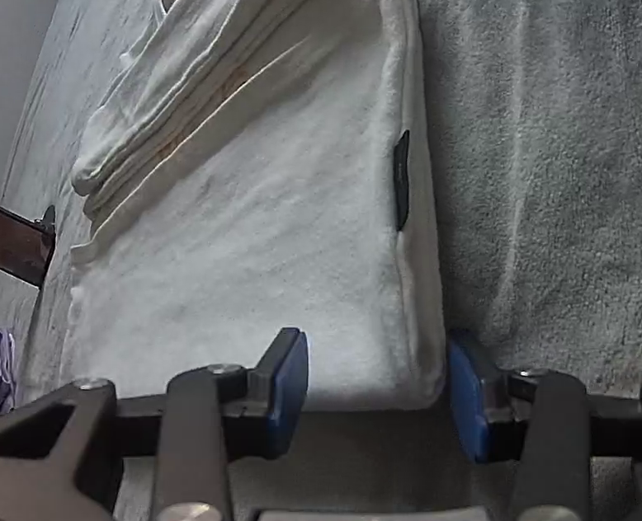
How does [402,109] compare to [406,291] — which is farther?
[402,109]

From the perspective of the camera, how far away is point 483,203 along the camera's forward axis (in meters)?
0.152

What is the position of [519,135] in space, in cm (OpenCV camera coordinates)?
(5.0, -3.1, 14.7)

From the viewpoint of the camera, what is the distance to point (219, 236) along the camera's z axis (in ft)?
0.809

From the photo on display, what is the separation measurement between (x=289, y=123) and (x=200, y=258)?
6.8 cm

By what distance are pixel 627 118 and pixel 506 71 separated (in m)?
0.043

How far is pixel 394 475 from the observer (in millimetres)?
144

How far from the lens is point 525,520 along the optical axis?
0.062 m

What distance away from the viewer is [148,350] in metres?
0.264

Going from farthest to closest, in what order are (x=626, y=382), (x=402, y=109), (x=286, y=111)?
1. (x=286, y=111)
2. (x=402, y=109)
3. (x=626, y=382)

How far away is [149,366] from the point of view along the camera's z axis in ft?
0.849

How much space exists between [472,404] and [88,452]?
0.203ft

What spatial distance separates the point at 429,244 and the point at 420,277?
0.010 metres

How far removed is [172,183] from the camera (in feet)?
1.067

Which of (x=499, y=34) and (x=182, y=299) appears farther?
(x=182, y=299)

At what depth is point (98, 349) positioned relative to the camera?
370mm

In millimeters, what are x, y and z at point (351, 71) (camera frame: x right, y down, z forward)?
(10, -66, 206)

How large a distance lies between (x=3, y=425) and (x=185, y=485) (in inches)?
1.28

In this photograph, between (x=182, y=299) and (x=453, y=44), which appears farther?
(x=182, y=299)

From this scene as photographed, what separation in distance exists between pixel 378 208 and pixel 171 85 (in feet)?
0.783

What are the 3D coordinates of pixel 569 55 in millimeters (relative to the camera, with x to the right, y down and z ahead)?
(61, -50, 136)

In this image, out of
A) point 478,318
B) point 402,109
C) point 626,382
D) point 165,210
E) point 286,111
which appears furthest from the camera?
point 165,210

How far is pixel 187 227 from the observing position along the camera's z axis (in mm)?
294
